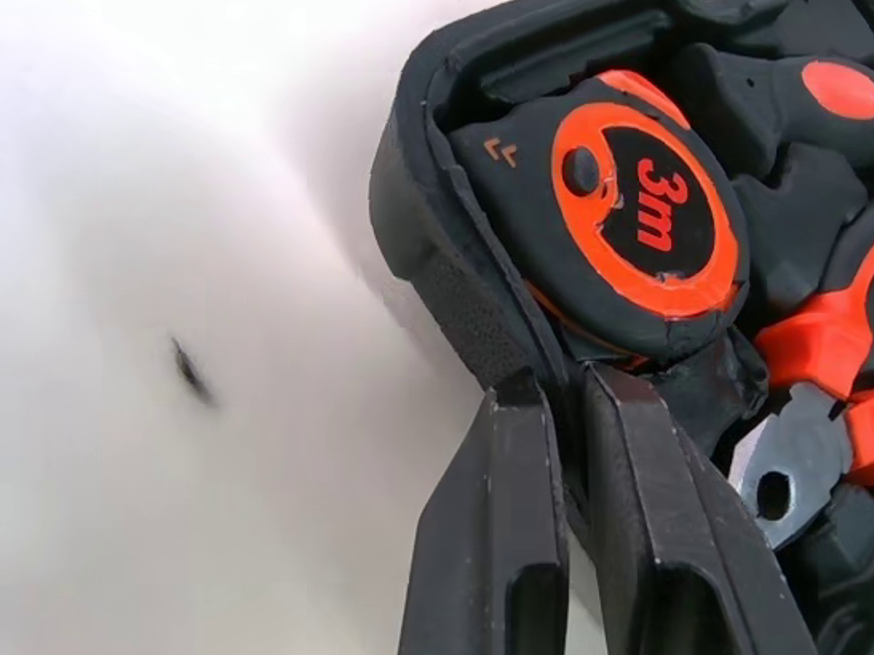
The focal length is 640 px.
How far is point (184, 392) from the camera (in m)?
0.112
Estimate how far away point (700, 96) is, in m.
0.149
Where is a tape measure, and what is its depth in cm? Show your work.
Position in the image: (612, 208)
Edge pixels: (554, 96), (688, 352)
Span in the image = √((688 - 554)² + (352 - 96)²) = 289 px
Real span ≈ 4.5 cm
Depth = focal length × real span / span in the image = 640 × 4.5 / 289 = 10.0 cm
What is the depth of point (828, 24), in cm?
18.2
